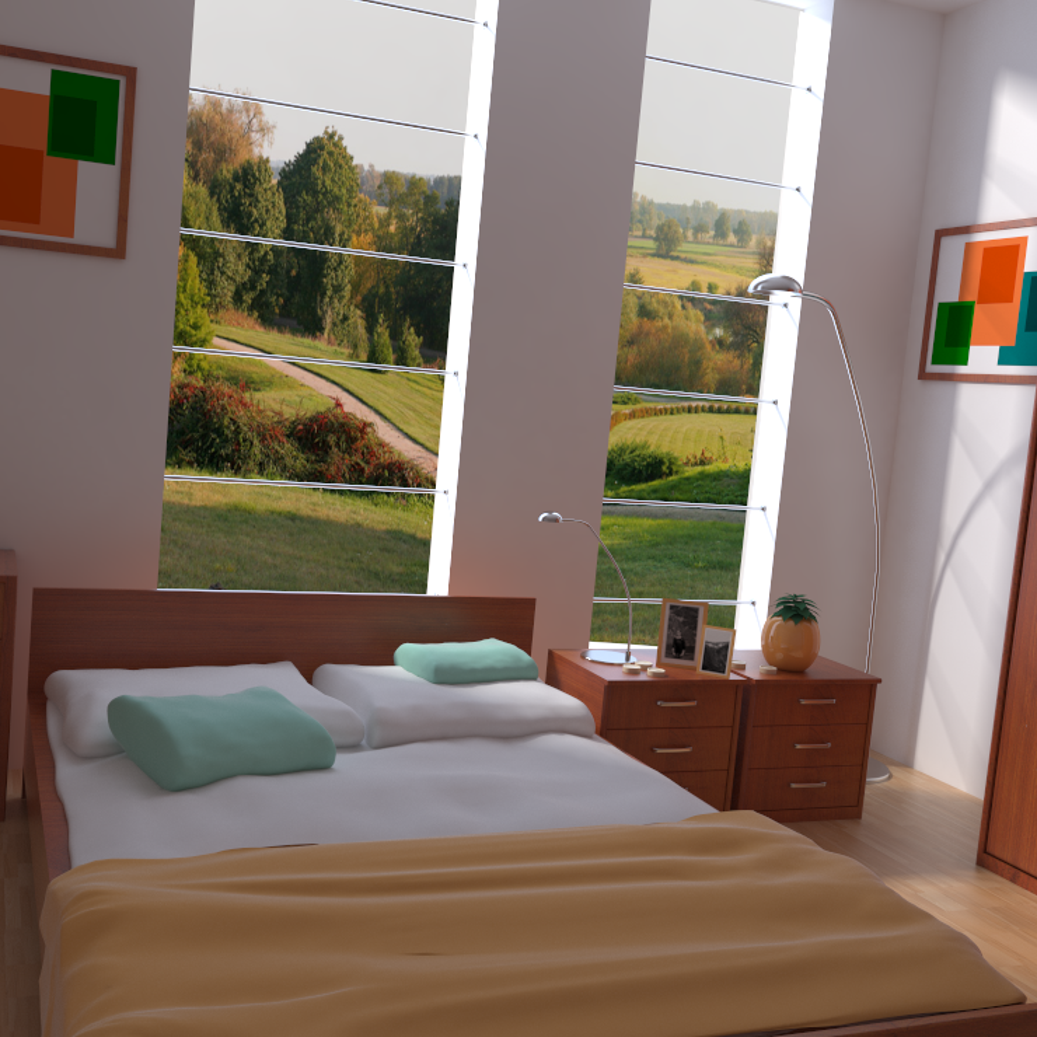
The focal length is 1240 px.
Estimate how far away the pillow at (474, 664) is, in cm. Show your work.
Edges: (396, 665), (531, 657)
True span ≈ 37.1 cm
Apparent span = sqrt((531 - 396)^2 + (665 - 657)^2) = 135 px
Depth = focal length * true span / apparent span = 1240 * 37.1 / 135 = 340.8 cm
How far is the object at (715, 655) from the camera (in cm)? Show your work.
Edges: (719, 627), (714, 674)
True span ≈ 13.2 cm
Apparent span = sqrt((719 - 714)^2 + (674 - 627)^2) = 47 px
Depth = focal length * true span / apparent span = 1240 * 13.2 / 47 = 348.3 cm
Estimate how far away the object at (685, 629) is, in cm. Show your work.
Edges: (685, 600), (678, 667)
True span ≈ 19.0 cm
Apparent span = sqrt((685 - 678)^2 + (667 - 600)^2) = 67 px
Depth = focal length * true span / apparent span = 1240 * 19.0 / 67 = 351.6 cm
